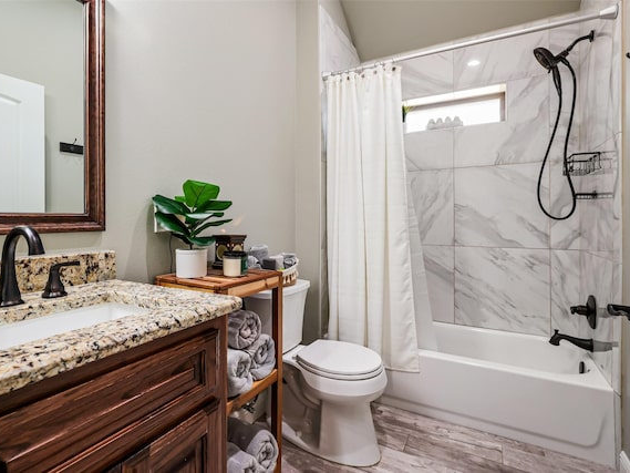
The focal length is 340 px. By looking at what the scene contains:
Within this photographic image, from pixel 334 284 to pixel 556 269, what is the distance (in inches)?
58.8

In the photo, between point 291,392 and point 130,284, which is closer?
point 130,284

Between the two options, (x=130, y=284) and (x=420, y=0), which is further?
(x=420, y=0)

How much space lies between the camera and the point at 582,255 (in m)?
2.24

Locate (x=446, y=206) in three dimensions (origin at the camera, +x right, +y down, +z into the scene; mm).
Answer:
(998, -228, 2645)

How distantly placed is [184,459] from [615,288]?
6.26 feet

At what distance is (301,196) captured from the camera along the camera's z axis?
2274mm

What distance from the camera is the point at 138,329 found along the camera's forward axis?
676mm

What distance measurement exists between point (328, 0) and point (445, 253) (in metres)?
1.97

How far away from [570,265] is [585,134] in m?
0.83

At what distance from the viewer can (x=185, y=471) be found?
800 millimetres

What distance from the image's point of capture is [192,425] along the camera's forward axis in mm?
804

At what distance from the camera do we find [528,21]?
2399mm

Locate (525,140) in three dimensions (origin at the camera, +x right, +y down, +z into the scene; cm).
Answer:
(144, -66, 241)

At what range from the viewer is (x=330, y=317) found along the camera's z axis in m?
2.19

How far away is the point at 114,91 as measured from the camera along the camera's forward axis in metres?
1.17

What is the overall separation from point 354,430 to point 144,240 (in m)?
1.30

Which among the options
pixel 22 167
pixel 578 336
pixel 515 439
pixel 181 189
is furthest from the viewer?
pixel 578 336

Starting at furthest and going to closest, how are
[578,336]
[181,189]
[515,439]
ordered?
[578,336] > [515,439] > [181,189]

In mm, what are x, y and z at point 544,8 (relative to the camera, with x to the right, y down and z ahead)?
(1502, -1500, 2307)

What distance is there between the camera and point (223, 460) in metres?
0.91

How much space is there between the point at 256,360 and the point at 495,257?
194 cm

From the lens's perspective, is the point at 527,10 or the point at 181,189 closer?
the point at 181,189
